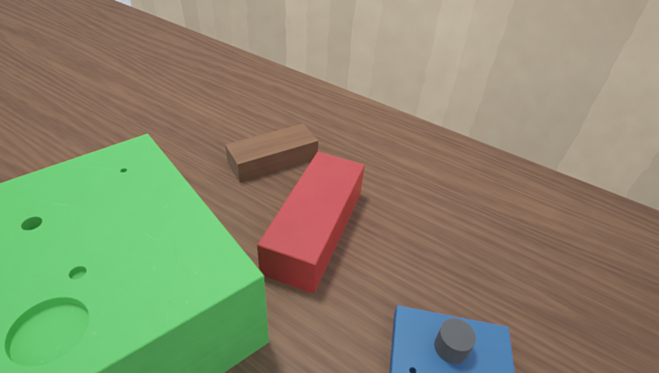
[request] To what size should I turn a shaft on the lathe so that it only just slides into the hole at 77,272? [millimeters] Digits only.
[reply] 8
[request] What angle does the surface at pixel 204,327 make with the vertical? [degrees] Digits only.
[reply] 0
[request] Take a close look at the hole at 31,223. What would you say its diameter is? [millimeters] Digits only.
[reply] 11
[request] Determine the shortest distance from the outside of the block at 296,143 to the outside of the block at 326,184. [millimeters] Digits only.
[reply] 28
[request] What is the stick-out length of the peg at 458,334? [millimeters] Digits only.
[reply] 17
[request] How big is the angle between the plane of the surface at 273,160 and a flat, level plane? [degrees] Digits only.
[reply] 90
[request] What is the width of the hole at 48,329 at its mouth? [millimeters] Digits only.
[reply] 35
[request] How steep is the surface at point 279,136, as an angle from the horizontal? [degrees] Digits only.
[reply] 0
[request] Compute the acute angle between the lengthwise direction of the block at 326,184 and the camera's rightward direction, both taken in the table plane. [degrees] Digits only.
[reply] 70
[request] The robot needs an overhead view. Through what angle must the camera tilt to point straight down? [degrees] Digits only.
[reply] 48
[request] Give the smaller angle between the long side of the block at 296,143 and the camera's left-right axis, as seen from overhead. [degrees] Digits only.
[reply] 30
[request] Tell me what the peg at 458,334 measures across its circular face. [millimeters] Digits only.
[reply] 21
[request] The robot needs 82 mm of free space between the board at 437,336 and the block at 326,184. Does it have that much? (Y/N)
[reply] N
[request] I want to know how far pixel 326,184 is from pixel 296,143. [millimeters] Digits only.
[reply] 76
